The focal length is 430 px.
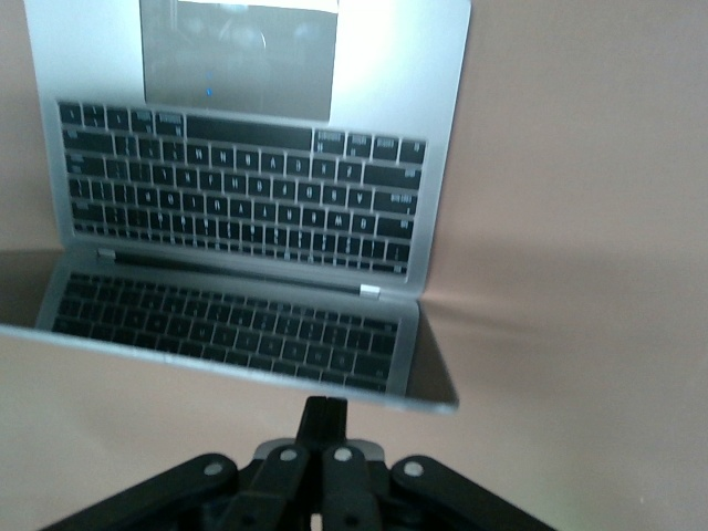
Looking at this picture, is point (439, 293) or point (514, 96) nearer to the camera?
point (514, 96)

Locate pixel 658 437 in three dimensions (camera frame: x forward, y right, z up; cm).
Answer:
(36.2, 25.8, -14.5)

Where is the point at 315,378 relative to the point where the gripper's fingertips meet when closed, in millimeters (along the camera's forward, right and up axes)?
(127, -17, -16)

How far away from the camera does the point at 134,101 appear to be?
0.310 m

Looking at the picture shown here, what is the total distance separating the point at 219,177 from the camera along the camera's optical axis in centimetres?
31.9

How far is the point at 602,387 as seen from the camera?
0.352 m

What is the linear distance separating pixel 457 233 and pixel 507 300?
0.068 metres

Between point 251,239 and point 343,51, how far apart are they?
150 mm

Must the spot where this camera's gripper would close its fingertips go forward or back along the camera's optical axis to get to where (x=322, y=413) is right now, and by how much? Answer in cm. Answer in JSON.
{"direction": "back", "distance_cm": 1.9}

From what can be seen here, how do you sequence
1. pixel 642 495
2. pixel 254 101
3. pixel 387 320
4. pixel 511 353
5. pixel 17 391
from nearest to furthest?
pixel 254 101 < pixel 387 320 < pixel 511 353 < pixel 642 495 < pixel 17 391

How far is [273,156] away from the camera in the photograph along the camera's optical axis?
31.0 centimetres

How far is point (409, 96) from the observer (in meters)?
0.289

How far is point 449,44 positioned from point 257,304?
0.229 metres

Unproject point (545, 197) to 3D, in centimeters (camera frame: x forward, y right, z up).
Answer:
(30.9, 13.7, 5.1)

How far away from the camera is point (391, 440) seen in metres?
0.391

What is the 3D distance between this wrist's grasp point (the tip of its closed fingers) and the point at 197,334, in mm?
180

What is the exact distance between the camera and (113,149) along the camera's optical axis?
1.057 feet

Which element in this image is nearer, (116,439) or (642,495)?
(642,495)

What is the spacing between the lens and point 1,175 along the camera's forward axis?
343mm

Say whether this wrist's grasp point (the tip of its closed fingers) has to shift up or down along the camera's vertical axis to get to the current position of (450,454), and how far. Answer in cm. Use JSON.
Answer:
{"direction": "down", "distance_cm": 11.1}

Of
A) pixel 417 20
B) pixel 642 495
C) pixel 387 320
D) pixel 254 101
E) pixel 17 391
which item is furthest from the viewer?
pixel 17 391

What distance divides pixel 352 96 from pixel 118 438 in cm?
39.5

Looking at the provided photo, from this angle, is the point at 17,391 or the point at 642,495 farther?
the point at 17,391

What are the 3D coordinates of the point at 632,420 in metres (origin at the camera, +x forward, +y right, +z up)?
(0.359, 0.234, -0.130)

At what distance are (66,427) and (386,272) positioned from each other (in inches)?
14.42

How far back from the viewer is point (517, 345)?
1.141ft

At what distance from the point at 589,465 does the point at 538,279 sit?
0.187 metres
